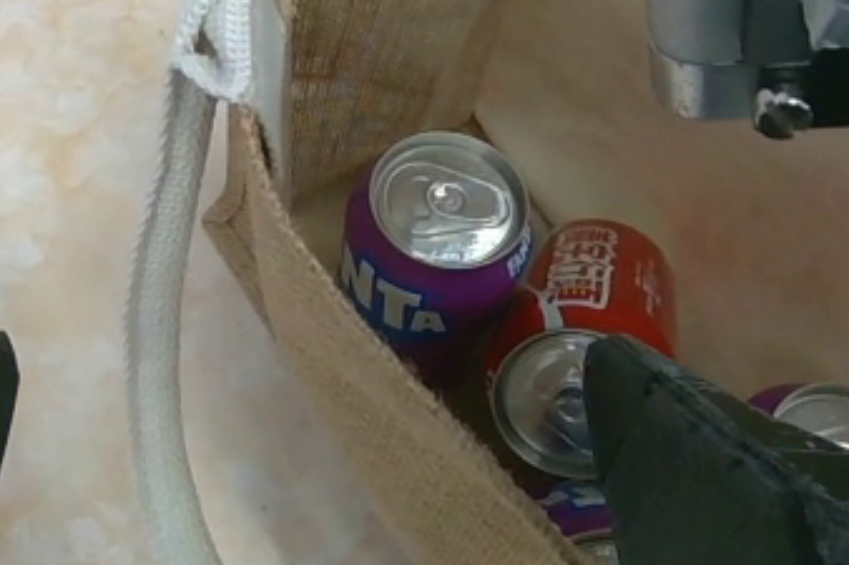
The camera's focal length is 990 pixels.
As viewed by the camera, the gripper fingers sit, relative to the purple can at [435, 222], on the left.
In the image, the sideways direction toward the red Coca-Cola can at [601, 282] for the gripper is right.
